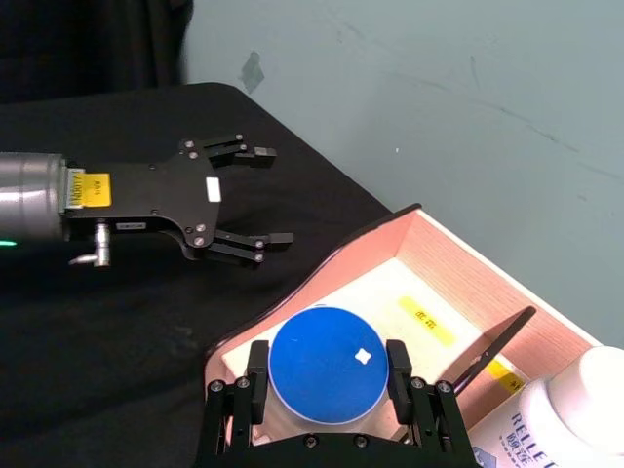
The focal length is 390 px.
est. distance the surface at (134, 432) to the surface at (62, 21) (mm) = 792
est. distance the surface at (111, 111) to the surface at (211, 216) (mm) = 449
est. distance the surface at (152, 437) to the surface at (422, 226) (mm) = 254
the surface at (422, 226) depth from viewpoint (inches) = 12.0
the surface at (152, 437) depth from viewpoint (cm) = 27.3
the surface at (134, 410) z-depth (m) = 0.284
